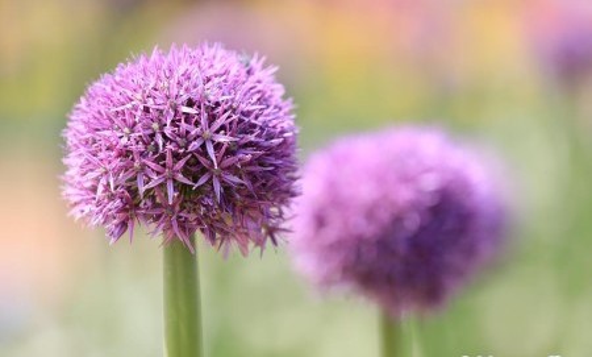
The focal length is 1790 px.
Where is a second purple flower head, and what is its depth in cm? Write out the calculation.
Location: (397, 218)
Endpoints: (295, 225), (503, 210)
Size in the image = √((503 − 295)² + (225 − 210)²) = 209 px
Actual size ≈ 10.5 cm
Distance from the camera = focal length × actual size ÷ size in the image = 1790 × 10.5 ÷ 209 = 89.9 cm
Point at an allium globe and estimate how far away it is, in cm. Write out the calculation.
Location: (184, 148)
Endpoints: (66, 150), (295, 148)
Size in the image = √((295 − 66)² + (150 − 148)²) = 229 px
Actual size ≈ 9.0 cm
Distance from the camera = focal length × actual size ÷ size in the image = 1790 × 9.0 ÷ 229 = 70.3 cm
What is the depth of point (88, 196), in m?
0.72
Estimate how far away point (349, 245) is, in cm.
88.7
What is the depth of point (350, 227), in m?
0.89
